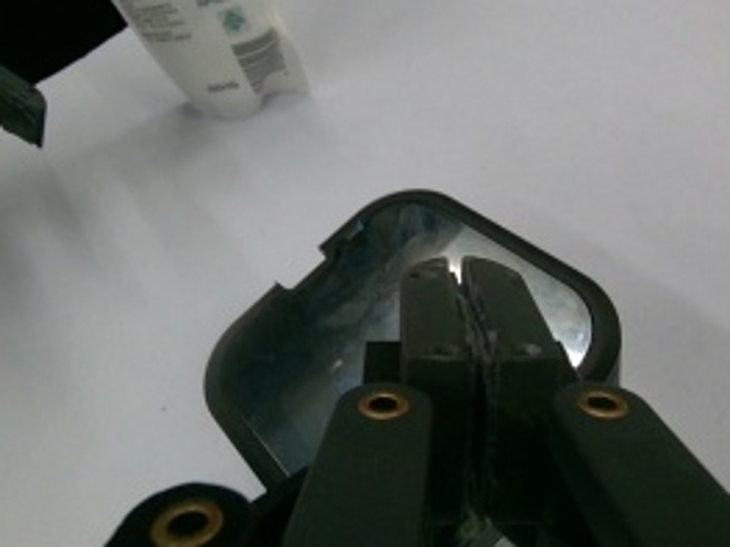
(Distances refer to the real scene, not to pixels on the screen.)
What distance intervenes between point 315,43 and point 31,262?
0.206m

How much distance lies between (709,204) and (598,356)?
0.144 metres

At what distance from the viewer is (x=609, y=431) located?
0.065 m

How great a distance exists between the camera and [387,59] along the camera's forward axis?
1.117 feet

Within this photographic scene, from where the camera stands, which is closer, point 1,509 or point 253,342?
point 253,342

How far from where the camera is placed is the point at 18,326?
1.025 ft

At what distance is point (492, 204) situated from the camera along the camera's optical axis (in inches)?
9.92

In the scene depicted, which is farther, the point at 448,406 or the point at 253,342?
the point at 253,342

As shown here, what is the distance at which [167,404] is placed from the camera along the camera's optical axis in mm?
250

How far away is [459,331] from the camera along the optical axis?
3.38 inches

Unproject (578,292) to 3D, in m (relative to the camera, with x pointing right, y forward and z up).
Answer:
(0.044, 0.121, -0.004)

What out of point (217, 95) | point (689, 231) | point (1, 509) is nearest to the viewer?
point (689, 231)

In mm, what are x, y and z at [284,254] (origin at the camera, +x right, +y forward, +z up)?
(-36, 277, 9)

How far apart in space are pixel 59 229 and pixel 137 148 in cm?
6.5

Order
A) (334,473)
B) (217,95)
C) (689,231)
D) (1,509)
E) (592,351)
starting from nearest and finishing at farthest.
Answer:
1. (334,473)
2. (592,351)
3. (689,231)
4. (1,509)
5. (217,95)

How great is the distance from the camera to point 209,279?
0.284 m

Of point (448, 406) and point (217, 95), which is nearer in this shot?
point (448, 406)

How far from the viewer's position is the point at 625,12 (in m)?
0.296

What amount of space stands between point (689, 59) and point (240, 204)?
8.77 inches

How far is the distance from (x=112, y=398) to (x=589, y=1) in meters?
0.304

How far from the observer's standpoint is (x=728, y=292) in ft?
0.634

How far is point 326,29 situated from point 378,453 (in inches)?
14.35

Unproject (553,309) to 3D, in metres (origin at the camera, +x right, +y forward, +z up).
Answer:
(0.037, 0.117, -0.007)
